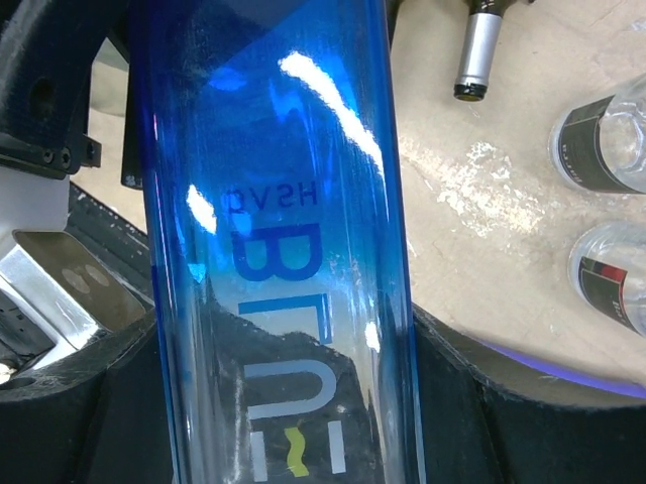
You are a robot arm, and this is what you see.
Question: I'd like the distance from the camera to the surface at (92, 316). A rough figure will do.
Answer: 0.12 metres

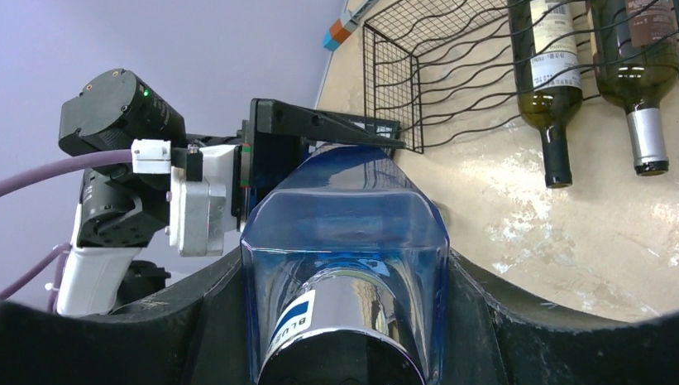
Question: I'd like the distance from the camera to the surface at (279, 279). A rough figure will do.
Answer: 0.10 metres

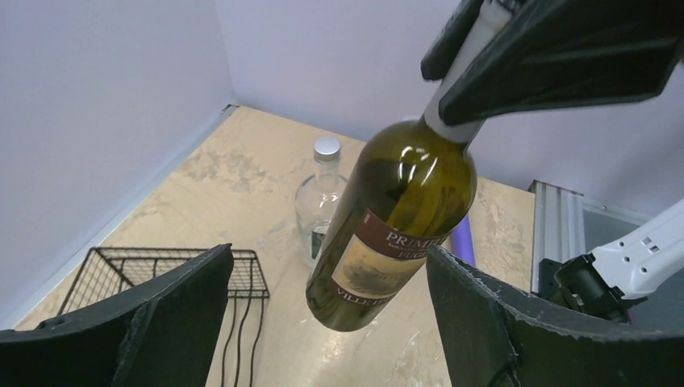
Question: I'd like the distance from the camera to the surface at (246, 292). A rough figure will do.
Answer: 0.55 metres

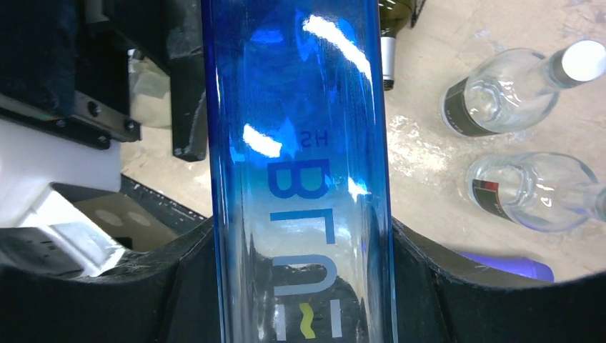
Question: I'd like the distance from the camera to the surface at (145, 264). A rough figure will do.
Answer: 0.08 metres

